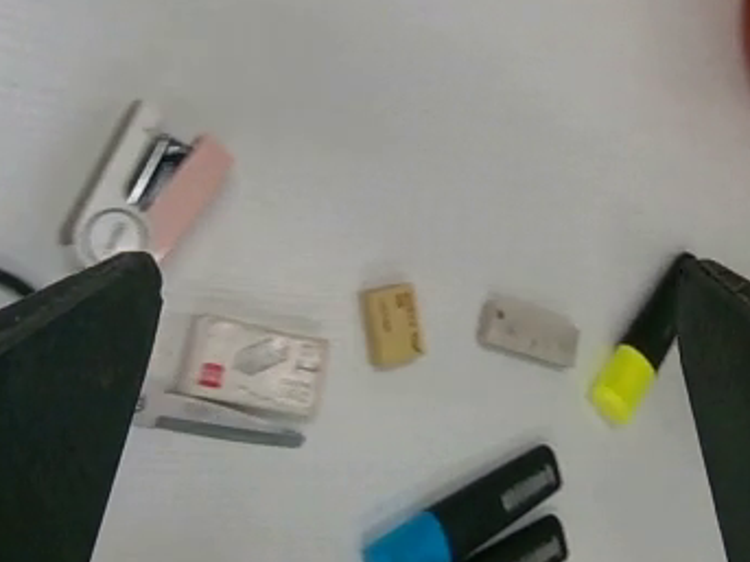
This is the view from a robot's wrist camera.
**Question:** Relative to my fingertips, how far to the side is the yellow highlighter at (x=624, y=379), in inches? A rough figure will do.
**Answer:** 4 right

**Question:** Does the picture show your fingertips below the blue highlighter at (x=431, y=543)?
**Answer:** no

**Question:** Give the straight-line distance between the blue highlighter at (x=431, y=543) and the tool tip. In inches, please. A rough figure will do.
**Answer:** 10

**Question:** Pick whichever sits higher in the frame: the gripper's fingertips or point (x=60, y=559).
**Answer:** the gripper's fingertips

